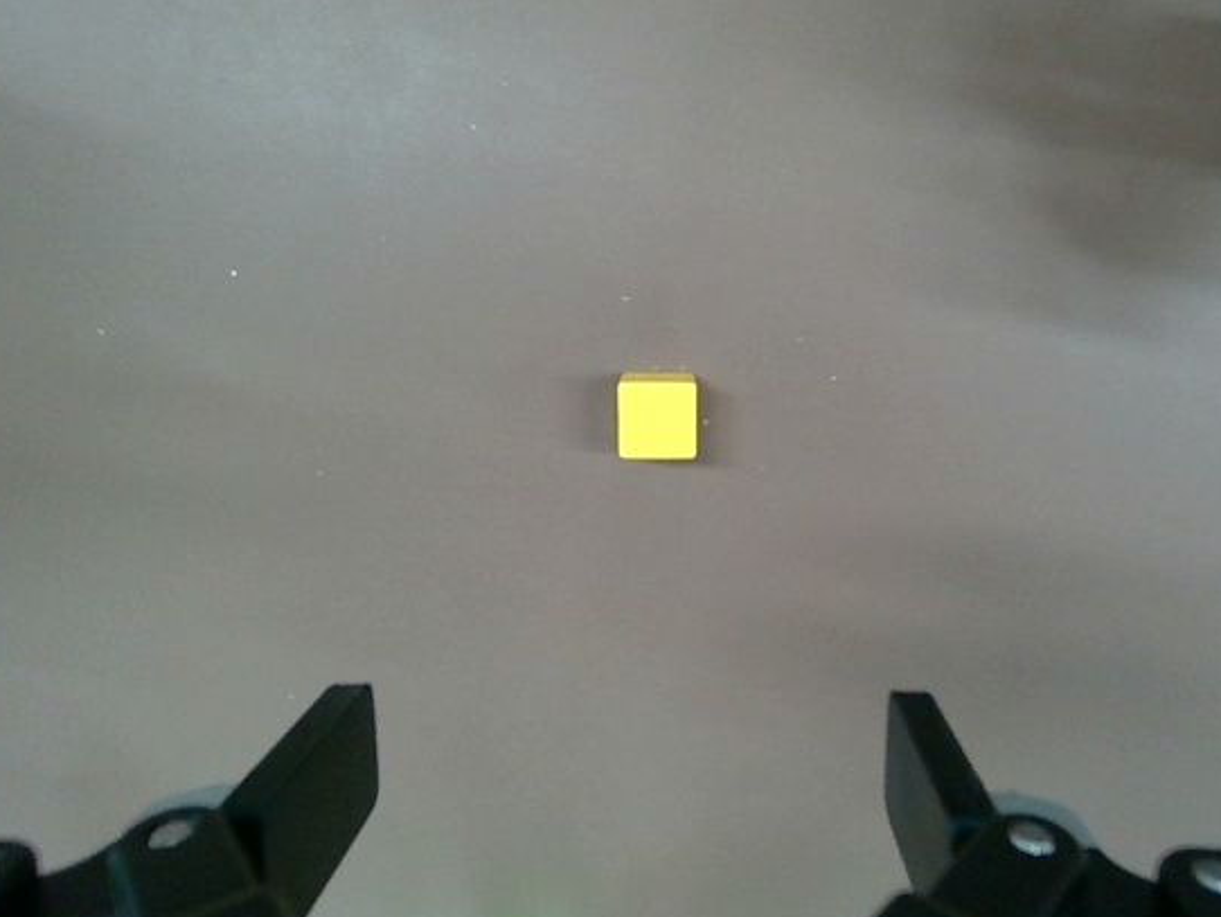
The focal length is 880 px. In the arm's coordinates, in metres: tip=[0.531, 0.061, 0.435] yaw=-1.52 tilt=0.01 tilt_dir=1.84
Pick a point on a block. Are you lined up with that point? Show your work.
Block: pixel (658, 417)
Spot straight below the gripper: (682, 416)
Error right in the picture ≈ -0.014 m
Error up in the picture ≈ -0.001 m
Picture right, in the arm's axes = (cos(yaw), sin(yaw)) = (cos(-1.52), sin(-1.52)) = (0.051, -0.999)
Picture up, in the arm's axes = (-sin(yaw), cos(yaw)) = (0.999, 0.051)
Move = error right * picture right + error up * picture up = -0.014 * (0.051, -0.999) + (-0.001) * (0.999, 0.051) = (-0.002, 0.014) m
Goal = tip + move = (0.531, 0.061) + (-0.002, 0.014) = (0.529, 0.075) m
Distance to move = sqrt((-0.002)^2 + 0.014^2) = 0.014 m
Lined up (within 0.02 m)? 0.014 < 0.02, so yes
